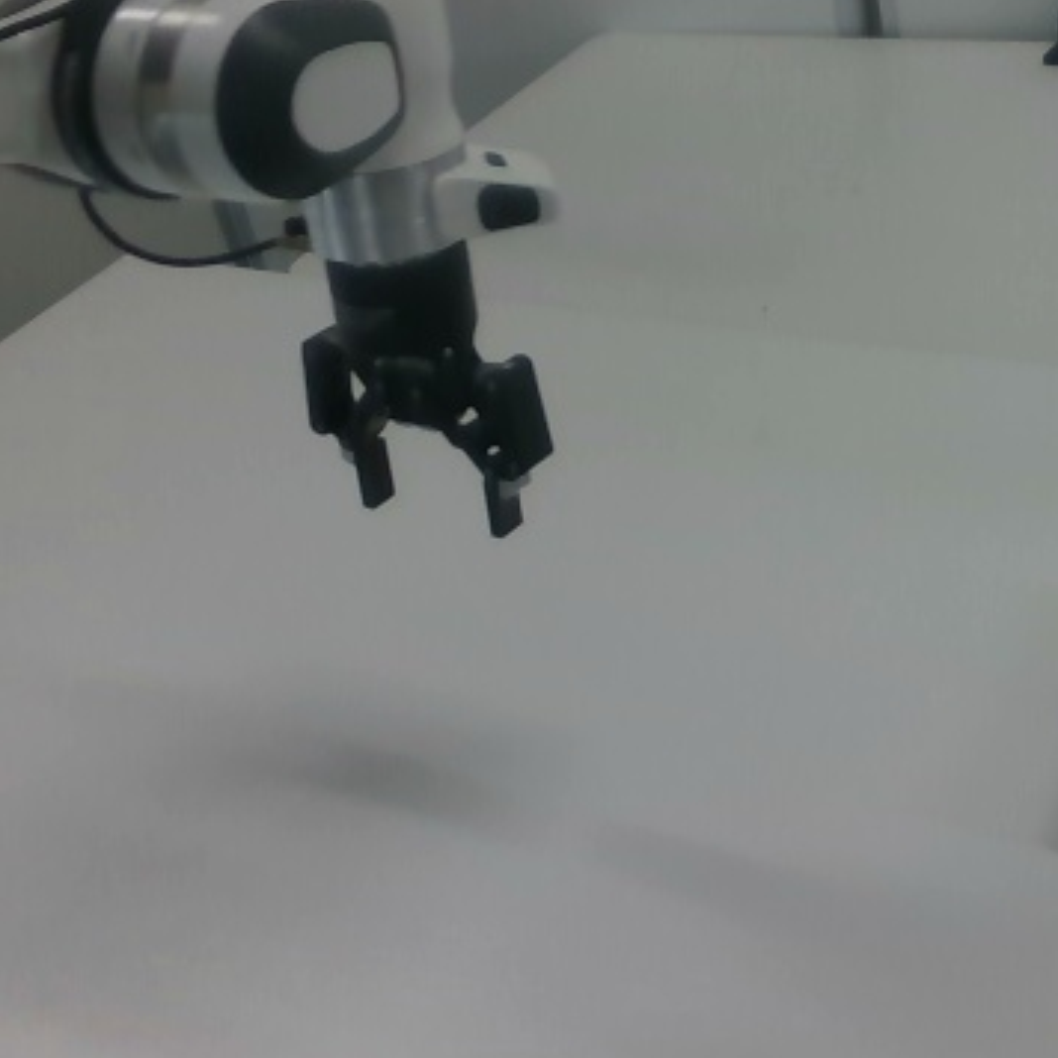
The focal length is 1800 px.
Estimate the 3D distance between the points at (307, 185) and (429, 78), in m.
0.099
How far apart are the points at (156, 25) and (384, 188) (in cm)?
13.8
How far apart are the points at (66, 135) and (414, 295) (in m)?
0.185
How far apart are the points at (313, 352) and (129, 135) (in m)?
0.212
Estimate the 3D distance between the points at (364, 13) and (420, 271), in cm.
14.2
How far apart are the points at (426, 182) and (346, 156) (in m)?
0.074
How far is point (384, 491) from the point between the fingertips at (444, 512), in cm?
4.4
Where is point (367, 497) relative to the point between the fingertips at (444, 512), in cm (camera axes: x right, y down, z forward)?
-4.6, -0.8, 1.1
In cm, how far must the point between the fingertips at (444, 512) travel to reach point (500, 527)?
5.0
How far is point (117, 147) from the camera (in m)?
0.816
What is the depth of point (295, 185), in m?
0.816
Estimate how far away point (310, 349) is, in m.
0.995
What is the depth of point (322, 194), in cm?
89.4
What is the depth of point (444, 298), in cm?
93.2
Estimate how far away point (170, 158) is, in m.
0.805
